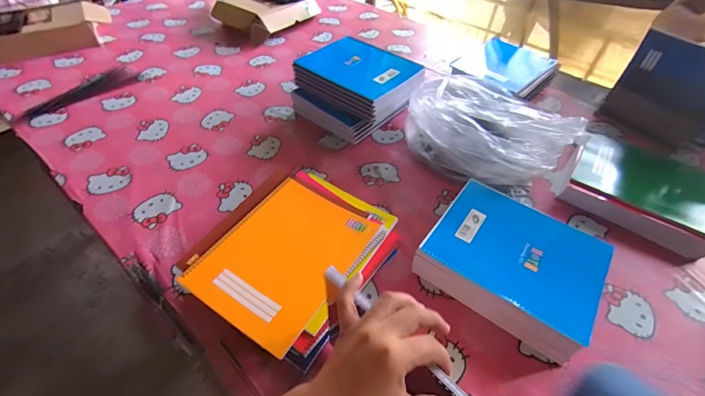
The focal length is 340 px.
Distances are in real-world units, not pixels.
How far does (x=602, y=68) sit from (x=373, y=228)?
1.543 m

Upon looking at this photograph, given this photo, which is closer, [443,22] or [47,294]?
[47,294]

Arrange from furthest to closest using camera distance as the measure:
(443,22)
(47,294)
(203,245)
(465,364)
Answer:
(443,22)
(47,294)
(203,245)
(465,364)

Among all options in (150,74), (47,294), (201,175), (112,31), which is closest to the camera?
(201,175)

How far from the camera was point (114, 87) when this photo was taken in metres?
0.926

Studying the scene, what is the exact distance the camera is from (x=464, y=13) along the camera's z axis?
1857mm

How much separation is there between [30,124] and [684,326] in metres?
1.368

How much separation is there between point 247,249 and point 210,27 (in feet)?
3.339

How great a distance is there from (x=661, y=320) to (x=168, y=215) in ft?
2.807

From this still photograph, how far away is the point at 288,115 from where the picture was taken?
2.865ft

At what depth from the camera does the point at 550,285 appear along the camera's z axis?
19.91 inches

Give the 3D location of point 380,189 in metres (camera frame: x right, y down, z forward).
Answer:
(0.059, -0.017, 0.707)

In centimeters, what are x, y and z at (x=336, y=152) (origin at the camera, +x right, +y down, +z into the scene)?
(-3.7, -10.5, 78.3)

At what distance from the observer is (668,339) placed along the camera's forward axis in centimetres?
51.3

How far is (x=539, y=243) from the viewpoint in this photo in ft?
1.821

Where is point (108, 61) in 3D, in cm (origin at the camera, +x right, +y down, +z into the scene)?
(-75.5, -42.2, 105.5)

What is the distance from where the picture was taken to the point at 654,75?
845 millimetres

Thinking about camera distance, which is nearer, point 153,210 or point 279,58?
point 153,210

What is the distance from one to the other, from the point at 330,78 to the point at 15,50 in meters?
0.949

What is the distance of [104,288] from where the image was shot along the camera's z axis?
141.7cm

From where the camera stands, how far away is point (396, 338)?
0.853ft

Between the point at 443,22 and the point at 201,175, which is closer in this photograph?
the point at 201,175

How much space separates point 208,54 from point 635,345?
48.92 inches
